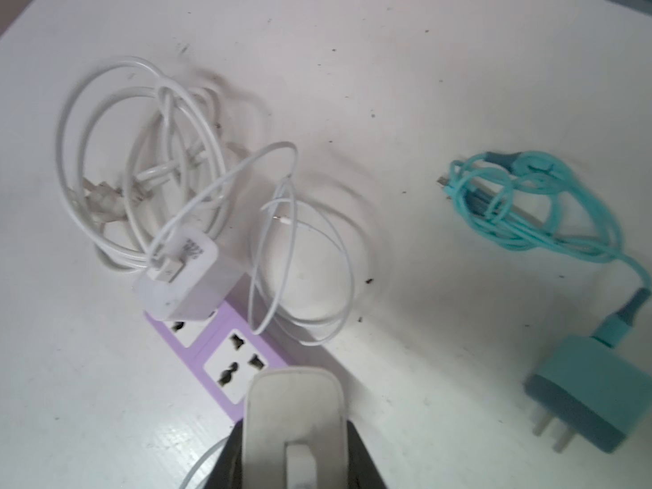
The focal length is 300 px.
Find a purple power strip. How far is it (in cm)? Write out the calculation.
Position in the image: (229, 324)
Opposite edges: (189, 369), (246, 321)
Apparent size = sqrt((246 - 189)^2 + (369 - 321)^2) = 75 px
Real size ≈ 4.9 cm
Distance = focal length * real size / apparent size = 300 * 4.9 / 75 = 19.6 cm
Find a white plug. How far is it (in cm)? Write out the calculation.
Position in the image: (181, 289)
Opposite edges: (157, 320), (215, 243)
Apparent size = sqrt((215 - 157)^2 + (320 - 243)^2) = 96 px
Real size ≈ 4.9 cm
Distance = focal length * real size / apparent size = 300 * 4.9 / 96 = 15.3 cm
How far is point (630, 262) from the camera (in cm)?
17.9
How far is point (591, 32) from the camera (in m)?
0.240
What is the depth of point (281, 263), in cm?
24.2
